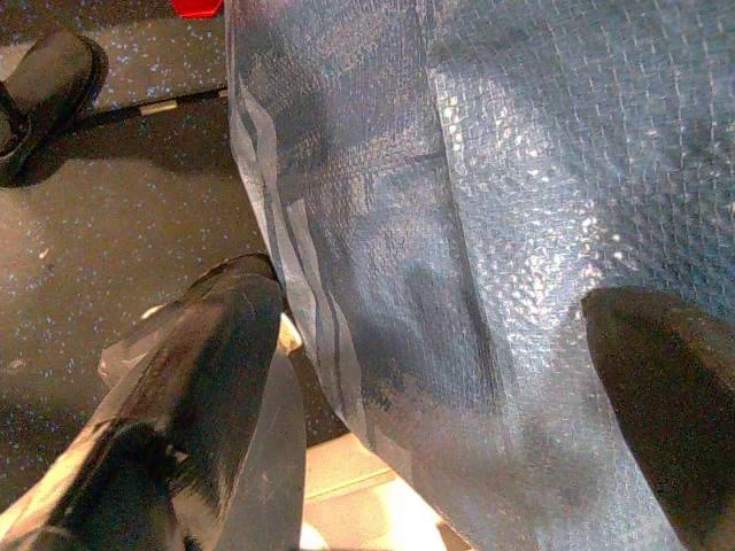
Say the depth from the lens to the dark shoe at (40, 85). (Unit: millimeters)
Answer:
501
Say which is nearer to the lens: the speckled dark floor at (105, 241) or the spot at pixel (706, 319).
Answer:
spot at pixel (706, 319)
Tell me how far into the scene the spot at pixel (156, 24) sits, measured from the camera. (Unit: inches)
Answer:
21.1
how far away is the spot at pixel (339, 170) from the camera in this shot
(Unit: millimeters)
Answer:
186
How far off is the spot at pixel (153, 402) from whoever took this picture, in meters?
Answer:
0.061
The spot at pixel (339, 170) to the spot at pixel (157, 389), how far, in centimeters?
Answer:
13.7
